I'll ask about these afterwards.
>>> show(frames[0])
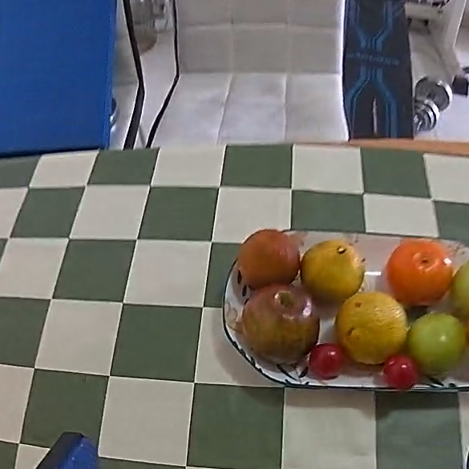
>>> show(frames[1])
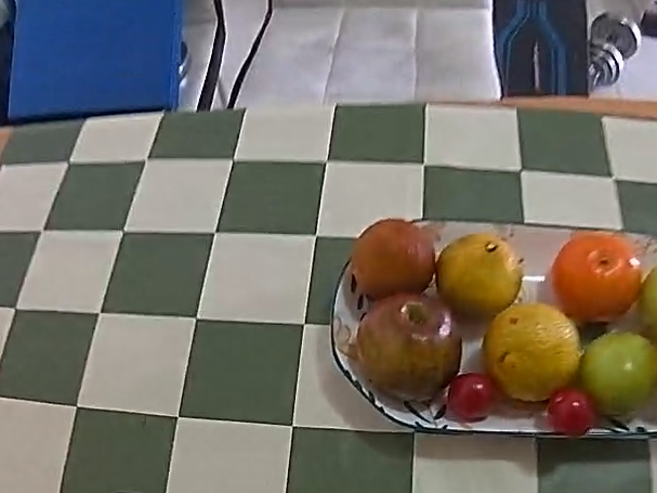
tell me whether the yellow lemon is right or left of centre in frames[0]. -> right
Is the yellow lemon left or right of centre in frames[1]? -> right
